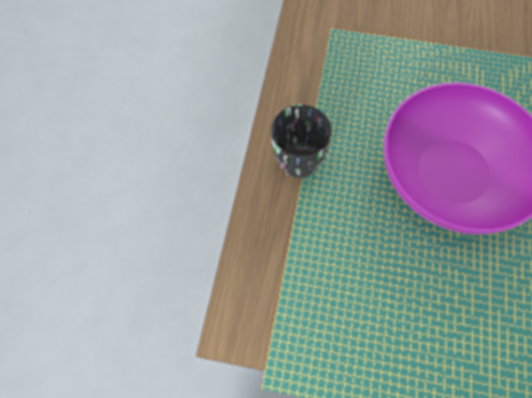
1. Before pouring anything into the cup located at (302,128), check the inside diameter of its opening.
0.081 m.
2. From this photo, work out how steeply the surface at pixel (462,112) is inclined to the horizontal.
38 deg.
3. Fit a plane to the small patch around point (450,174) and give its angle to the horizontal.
0 deg.
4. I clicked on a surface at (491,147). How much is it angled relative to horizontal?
26 deg.
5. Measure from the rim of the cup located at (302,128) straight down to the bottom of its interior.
0.089 m.
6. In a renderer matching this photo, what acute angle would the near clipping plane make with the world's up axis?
68 deg.
